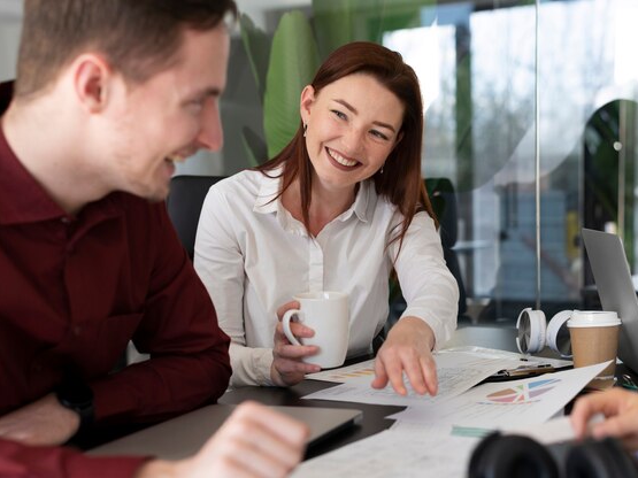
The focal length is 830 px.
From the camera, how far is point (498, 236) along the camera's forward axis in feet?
13.0

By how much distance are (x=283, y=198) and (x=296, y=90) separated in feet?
6.51

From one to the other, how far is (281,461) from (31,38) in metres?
0.63

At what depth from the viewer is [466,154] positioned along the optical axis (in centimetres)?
393

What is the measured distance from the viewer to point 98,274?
1156mm

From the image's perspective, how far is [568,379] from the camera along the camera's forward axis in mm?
1264

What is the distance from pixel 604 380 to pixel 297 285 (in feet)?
2.56

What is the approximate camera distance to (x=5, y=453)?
2.54 feet

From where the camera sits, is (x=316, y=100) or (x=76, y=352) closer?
(x=76, y=352)

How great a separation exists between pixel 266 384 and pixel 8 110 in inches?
24.8

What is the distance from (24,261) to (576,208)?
3.25m

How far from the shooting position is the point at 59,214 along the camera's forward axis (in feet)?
3.48

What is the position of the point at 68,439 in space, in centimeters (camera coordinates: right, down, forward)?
(-32, 25, 105)

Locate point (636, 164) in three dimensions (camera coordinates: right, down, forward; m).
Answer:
(1.47, -0.34, 3.82)

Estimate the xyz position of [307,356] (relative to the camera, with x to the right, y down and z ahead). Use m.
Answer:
(-0.02, 0.19, 1.37)

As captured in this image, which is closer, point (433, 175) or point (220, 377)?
point (220, 377)

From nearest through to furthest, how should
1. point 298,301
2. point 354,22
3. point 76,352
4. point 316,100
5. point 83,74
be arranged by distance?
point 83,74 < point 76,352 < point 298,301 < point 316,100 < point 354,22

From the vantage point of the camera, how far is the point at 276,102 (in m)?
3.83

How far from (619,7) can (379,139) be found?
2.40m

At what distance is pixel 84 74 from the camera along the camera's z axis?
3.18ft

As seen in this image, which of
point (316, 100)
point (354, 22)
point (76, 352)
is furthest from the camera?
point (354, 22)

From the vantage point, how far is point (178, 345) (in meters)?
1.36

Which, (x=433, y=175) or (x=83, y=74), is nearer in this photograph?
(x=83, y=74)
